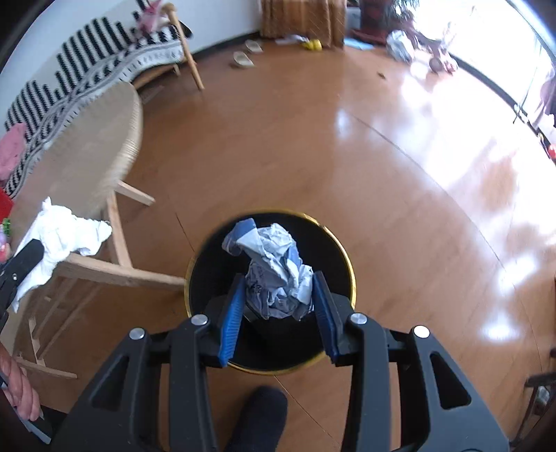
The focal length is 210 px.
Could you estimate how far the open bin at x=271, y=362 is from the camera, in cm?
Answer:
27.3 cm
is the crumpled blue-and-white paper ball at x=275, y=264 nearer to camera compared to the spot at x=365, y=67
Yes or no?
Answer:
yes
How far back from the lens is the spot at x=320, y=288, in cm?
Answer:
10.0 cm
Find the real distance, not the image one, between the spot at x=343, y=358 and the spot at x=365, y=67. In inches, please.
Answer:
60.1 in
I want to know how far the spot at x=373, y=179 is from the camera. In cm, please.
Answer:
63.0 cm
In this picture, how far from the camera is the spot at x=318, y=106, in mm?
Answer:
822 mm
